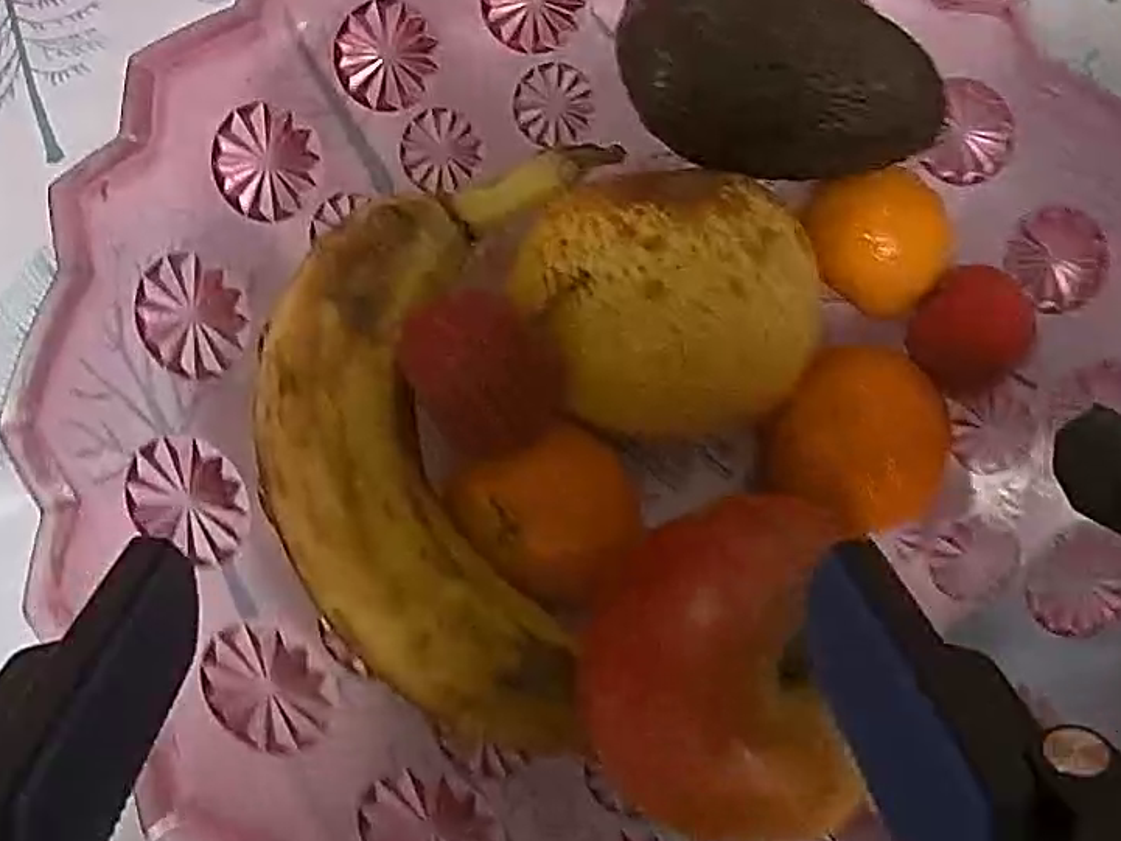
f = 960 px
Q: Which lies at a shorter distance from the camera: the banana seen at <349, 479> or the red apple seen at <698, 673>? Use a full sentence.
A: Between the banana seen at <349, 479> and the red apple seen at <698, 673>, the one that comes first in depth is the red apple.
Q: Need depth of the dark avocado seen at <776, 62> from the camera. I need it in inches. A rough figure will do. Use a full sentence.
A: Relative to the camera, the dark avocado seen at <776, 62> sits at a depth of 8 in.
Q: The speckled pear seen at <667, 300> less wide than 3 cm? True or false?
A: false
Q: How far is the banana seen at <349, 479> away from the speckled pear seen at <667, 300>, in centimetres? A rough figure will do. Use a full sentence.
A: Taking depth into account, the banana seen at <349, 479> and the speckled pear seen at <667, 300> are 7 cm apart.
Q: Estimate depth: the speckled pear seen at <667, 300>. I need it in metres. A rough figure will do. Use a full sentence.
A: The range from the camera to the speckled pear seen at <667, 300> is 0.19 m.
